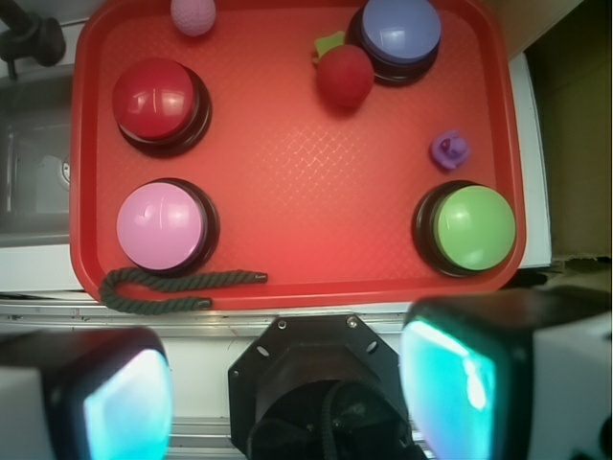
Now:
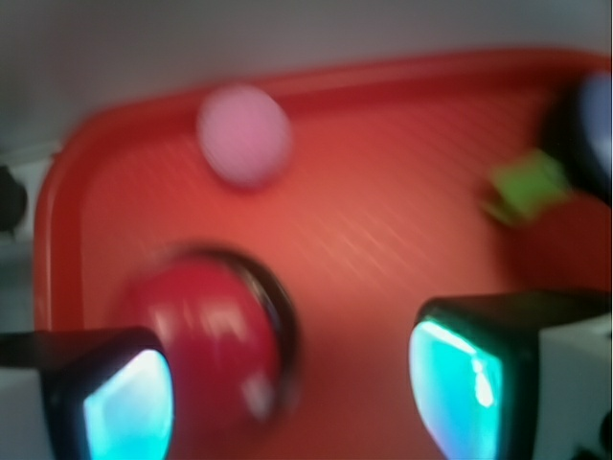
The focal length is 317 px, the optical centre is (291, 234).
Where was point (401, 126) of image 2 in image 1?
[276, 17]
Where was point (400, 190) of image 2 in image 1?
[270, 48]
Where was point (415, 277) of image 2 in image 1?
[272, 90]
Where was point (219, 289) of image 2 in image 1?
[172, 68]
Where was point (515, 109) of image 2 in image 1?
[338, 14]
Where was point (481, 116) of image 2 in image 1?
[318, 16]
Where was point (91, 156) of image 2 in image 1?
[109, 21]
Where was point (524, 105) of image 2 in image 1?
[343, 12]
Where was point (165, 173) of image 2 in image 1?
[149, 33]
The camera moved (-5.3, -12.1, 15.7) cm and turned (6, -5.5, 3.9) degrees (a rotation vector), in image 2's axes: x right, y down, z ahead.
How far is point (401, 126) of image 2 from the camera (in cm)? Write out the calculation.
In image 1: (276, 17)
Lens distortion: too large to triangulate
Depth by eye ≈ 15.5 cm
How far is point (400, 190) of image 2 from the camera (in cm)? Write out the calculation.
In image 1: (270, 48)
Lens distortion: small
With the camera's turn undone = (270, 48) rotated by (-6, 5.5, -3.9) degrees = (290, 91)
Disparity in x = 290 − 400 = -110 px
Pixels from centre = 290 − 291 = -1 px
Depth = (focal length × move right − pixels from centre × move ahead) / disparity = (317 × (-5.3) − (-1) × 15.7) / (-110) = (-1680.1 − (-15.7)) / (-110) = -1664.4 / (-110) = 15.1 cm
